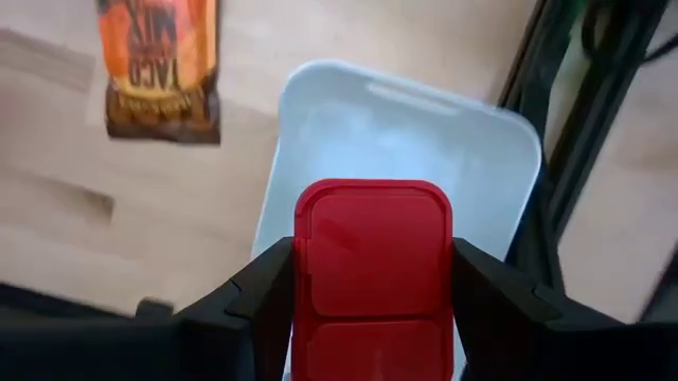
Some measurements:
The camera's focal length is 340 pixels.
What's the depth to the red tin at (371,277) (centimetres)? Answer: Depth: 9.4 centimetres.
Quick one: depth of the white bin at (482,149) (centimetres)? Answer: 17.9 centimetres or so.
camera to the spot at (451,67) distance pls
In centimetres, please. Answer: 24.4 centimetres.
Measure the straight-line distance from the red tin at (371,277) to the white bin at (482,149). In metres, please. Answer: Straight line: 0.116 metres.
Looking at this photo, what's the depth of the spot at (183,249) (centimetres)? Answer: The depth is 26.6 centimetres.
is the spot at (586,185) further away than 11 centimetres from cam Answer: yes
